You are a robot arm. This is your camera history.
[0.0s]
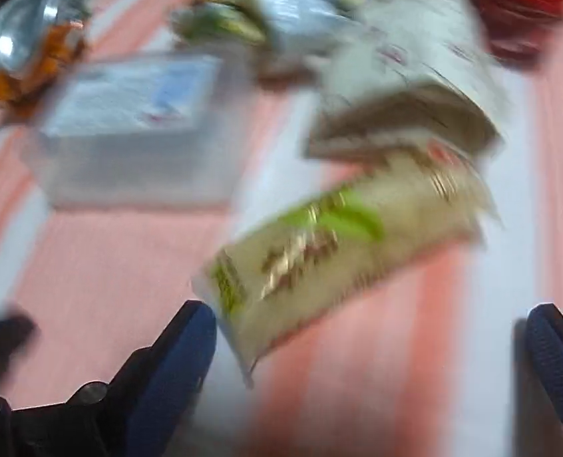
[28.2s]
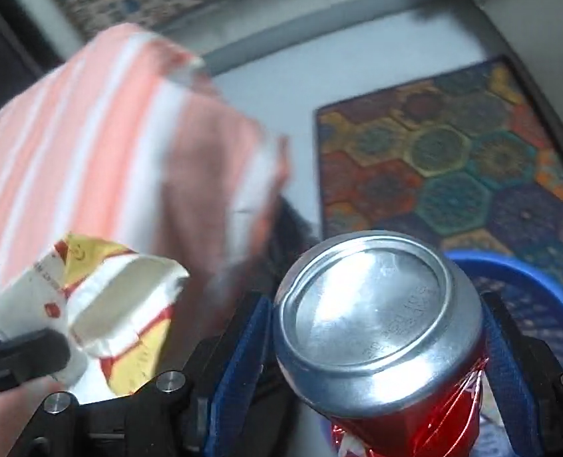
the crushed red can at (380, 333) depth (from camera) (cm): 10.0
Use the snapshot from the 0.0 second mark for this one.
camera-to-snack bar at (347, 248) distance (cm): 11.1
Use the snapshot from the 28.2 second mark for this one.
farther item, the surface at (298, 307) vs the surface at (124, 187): surface at (124, 187)
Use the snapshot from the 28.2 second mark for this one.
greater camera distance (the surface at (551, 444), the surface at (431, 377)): surface at (431, 377)
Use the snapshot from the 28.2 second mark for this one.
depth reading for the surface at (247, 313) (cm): 10.7
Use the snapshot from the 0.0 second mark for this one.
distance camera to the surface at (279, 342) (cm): 11.4
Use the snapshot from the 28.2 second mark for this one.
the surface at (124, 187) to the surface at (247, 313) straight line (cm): 19.7
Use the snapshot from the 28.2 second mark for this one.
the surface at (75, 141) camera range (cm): 33.7
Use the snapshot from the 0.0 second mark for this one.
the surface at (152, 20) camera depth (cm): 24.0
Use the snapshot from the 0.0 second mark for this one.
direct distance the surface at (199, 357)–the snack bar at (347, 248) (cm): 5.1
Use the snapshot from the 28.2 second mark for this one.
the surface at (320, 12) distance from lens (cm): 100.2
